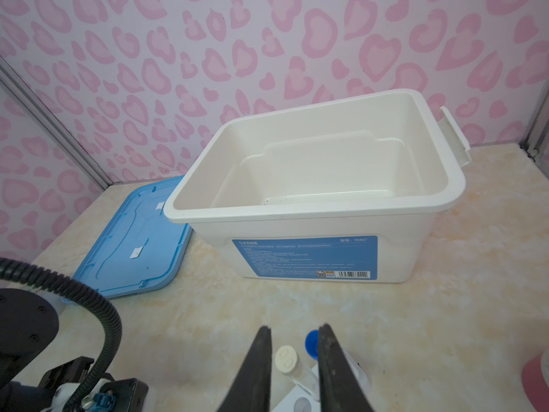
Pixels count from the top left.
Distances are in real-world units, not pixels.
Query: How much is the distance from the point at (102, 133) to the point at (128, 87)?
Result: Approximately 20.3 cm.
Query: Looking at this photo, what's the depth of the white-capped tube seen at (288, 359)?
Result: Approximately 14.7 cm.
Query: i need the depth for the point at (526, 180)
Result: Approximately 35.7 cm.
